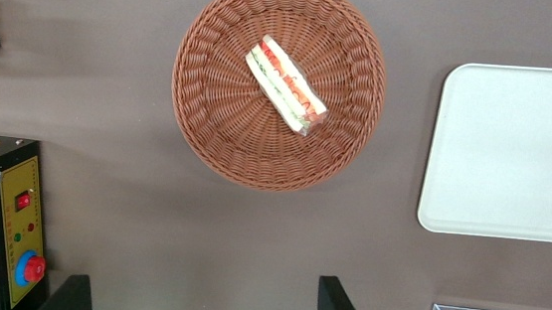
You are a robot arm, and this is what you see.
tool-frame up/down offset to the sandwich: up 9cm
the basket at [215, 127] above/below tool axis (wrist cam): up 3cm
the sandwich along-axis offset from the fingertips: 35cm
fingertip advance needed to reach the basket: 44cm
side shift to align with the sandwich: right 8cm
